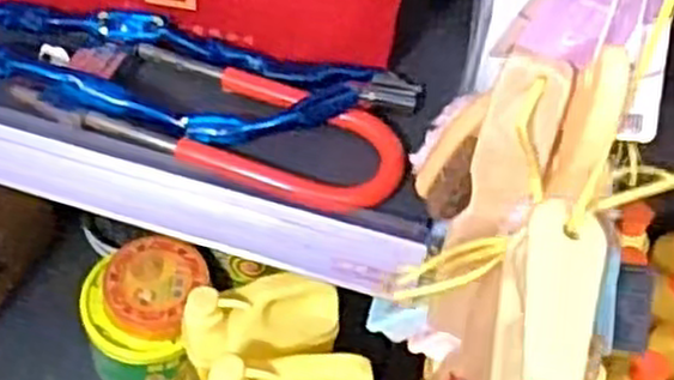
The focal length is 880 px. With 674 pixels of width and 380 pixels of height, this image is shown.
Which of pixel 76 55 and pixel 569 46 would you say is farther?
pixel 76 55

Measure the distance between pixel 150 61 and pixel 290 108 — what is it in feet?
0.35

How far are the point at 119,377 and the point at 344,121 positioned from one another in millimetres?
482

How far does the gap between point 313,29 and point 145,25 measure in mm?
117

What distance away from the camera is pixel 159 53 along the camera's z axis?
1.963 ft

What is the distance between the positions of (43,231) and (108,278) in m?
0.14

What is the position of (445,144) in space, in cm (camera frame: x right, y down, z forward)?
(5.9, -2.5, 49.4)

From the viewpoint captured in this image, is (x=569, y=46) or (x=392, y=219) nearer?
(x=569, y=46)

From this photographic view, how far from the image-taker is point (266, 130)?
56.4 cm

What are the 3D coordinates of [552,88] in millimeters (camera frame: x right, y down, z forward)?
(94, -45, 399)

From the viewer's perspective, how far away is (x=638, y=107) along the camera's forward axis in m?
0.40

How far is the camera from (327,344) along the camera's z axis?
2.726 ft

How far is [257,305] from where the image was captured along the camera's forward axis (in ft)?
2.63

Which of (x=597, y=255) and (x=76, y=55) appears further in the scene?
(x=76, y=55)

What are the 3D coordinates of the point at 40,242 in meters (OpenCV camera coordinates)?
(-0.341, 0.061, 0.981)

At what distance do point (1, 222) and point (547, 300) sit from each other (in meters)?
0.70

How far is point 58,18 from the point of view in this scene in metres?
0.59

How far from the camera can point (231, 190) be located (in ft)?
1.82

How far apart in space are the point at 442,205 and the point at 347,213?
0.07 m

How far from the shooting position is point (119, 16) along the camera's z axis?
0.59m

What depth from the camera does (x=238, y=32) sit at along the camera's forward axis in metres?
0.60
